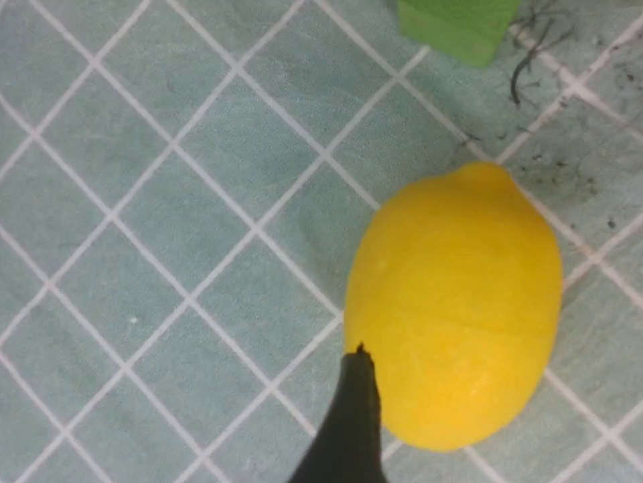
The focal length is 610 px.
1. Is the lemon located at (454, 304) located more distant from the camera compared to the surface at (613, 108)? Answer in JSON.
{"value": false}
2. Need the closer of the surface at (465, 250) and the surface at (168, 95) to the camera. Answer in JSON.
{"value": "surface at (465, 250)"}
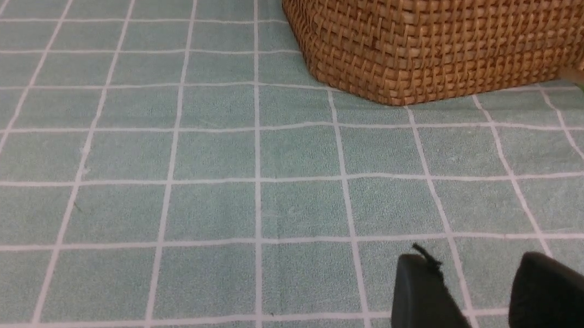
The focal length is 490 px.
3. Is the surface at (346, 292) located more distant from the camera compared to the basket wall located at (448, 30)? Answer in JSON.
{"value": false}
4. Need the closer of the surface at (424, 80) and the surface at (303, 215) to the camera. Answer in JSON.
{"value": "surface at (303, 215)"}
